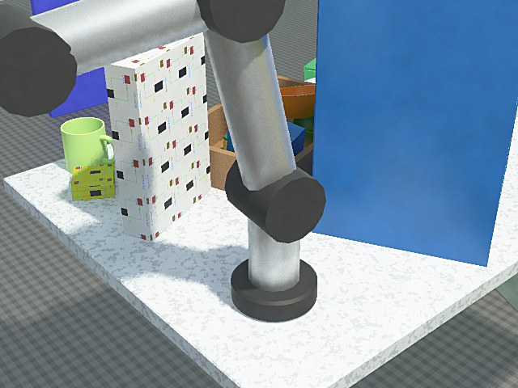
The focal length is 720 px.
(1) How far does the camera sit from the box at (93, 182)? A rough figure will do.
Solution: About 126cm.
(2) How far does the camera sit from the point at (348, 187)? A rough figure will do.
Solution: About 110cm.
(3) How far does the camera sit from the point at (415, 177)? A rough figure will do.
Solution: About 105cm.
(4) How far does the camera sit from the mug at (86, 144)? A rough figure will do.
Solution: About 131cm.
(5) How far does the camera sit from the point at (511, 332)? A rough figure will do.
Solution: About 215cm.
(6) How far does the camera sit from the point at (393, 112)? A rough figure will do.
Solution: About 102cm.
